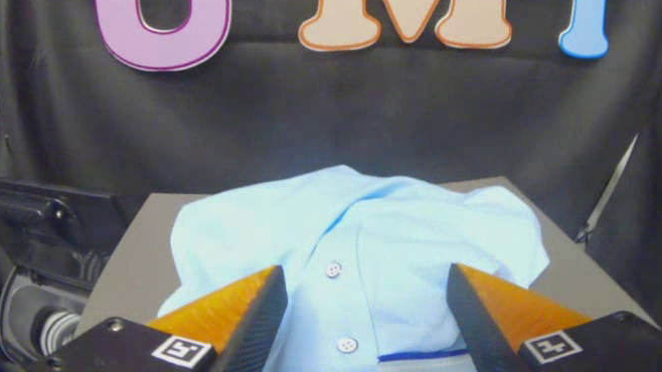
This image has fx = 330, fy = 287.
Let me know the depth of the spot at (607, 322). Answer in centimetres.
6.7 cm
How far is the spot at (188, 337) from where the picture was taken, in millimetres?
91 mm
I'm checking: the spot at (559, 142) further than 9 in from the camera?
yes
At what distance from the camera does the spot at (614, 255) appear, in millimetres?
671 mm
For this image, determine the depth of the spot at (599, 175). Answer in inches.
23.6 in
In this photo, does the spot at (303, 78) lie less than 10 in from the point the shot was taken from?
no
